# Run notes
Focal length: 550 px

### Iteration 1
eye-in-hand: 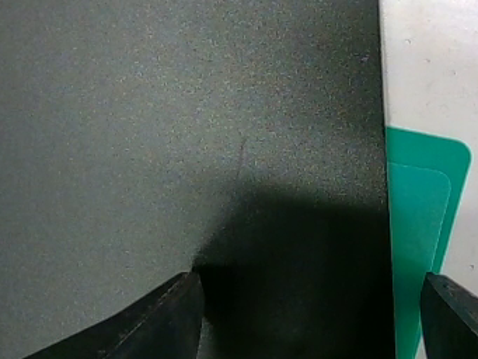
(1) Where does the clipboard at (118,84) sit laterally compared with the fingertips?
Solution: left: 4.9 centimeters

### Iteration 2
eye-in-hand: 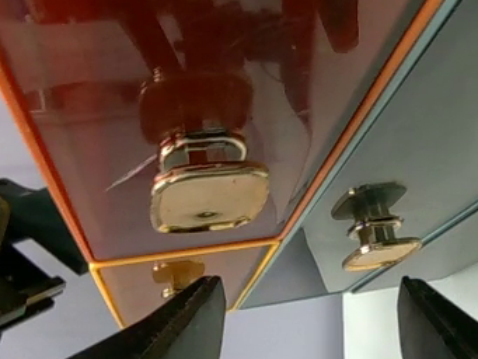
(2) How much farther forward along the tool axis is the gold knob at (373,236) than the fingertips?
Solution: 4.0 centimeters
